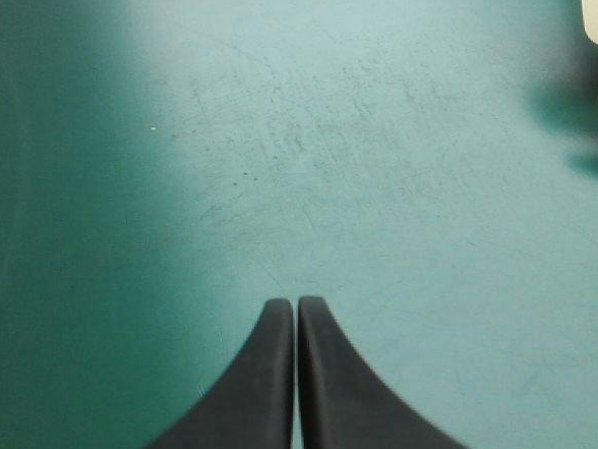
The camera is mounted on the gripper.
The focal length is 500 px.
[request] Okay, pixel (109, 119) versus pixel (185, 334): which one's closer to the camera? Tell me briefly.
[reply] Pixel (185, 334), I think.
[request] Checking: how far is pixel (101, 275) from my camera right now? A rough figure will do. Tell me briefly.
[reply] Roughly 342 mm.
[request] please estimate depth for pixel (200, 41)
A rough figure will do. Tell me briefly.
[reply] 509 mm, roughly.
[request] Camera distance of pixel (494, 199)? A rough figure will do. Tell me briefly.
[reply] I'd estimate 378 mm.
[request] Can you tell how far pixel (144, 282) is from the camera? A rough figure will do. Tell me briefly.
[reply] 338 mm, roughly.
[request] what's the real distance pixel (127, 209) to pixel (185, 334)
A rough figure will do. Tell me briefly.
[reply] Somewhere around 116 mm.
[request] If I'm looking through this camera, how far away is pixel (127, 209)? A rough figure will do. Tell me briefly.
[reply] 377 mm or so.
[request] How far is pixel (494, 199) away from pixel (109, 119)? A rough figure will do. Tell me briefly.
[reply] Somewhere around 326 mm.
